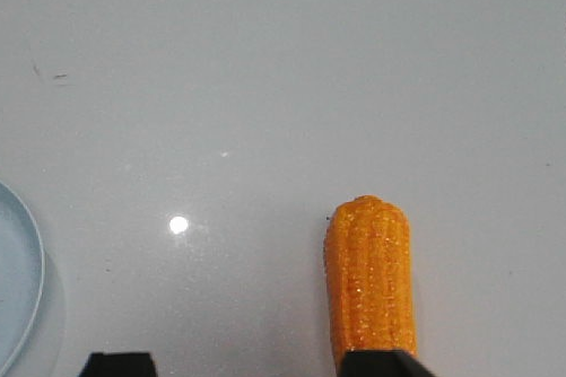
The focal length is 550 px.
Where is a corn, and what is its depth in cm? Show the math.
Pixel: (367, 262)
Endpoints: (327, 283), (410, 278)
Size in the image = sqrt((410 - 327)^2 + (283 - 278)^2) = 83 px
Physical size: about 4.3 cm
Depth = focal length * physical size / size in the image = 550 * 4.3 / 83 = 28.5 cm
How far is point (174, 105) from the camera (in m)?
0.411
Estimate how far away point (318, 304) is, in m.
0.327
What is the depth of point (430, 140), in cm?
37.7
